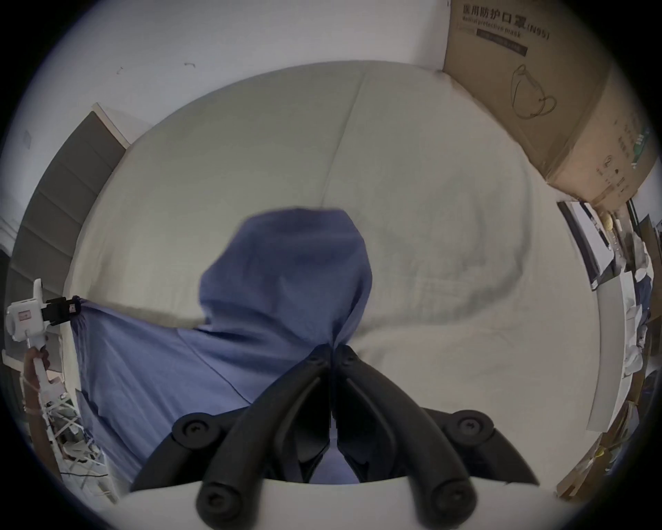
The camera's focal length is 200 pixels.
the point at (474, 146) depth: 209 mm
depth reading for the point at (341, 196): 188 mm
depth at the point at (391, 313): 147 mm
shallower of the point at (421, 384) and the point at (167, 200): The point at (421, 384)
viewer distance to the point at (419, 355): 133 mm
